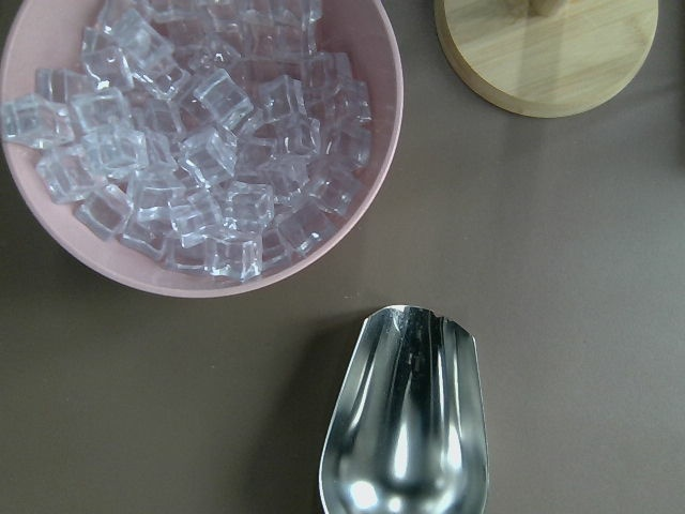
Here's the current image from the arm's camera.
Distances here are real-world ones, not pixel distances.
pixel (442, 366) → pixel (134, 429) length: 20.7 cm
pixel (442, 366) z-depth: 30.8 cm
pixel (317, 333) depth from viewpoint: 33.0 cm
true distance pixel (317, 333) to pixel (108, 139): 17.2 cm
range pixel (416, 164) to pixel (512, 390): 16.4 cm
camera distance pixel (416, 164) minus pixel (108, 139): 5.8 cm
